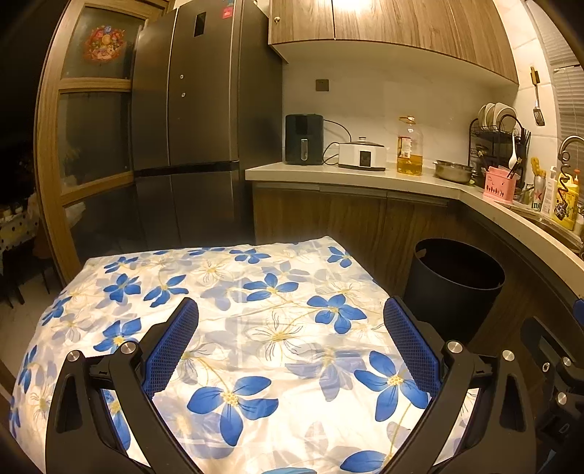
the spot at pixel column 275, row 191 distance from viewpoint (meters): 1.009
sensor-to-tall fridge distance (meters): 0.837
